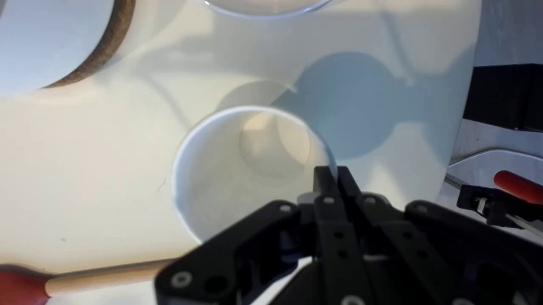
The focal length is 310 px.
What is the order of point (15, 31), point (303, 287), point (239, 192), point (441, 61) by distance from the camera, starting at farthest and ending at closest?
point (441, 61) > point (239, 192) > point (15, 31) > point (303, 287)

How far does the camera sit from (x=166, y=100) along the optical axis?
11.03 inches

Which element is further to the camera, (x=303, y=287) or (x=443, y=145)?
(x=443, y=145)

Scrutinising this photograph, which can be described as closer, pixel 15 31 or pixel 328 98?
pixel 15 31

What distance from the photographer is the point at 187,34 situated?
26.6 cm

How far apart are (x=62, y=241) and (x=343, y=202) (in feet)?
1.013

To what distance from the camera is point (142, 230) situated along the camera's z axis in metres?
0.310

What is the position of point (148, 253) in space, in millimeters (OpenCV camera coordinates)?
(-127, 102, 316)

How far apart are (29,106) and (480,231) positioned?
0.352m

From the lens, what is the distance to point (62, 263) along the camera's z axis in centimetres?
32.1

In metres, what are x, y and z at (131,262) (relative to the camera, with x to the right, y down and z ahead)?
(-0.146, 0.112, 0.318)

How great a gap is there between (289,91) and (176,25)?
0.366 ft

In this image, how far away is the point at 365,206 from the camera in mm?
124

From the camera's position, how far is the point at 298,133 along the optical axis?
0.266 m

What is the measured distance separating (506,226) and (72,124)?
0.394 metres

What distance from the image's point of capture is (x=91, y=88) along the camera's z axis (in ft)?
0.918

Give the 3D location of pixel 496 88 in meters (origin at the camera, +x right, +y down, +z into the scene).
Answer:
(0.302, -0.088, 0.425)

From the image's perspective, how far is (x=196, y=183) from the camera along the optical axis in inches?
7.29

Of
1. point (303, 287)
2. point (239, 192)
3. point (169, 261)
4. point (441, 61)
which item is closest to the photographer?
point (303, 287)

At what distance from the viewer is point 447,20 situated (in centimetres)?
25.6

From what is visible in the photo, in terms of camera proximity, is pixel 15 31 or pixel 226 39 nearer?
pixel 15 31

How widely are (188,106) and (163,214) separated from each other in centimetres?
11.0

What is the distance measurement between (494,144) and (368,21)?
1044mm
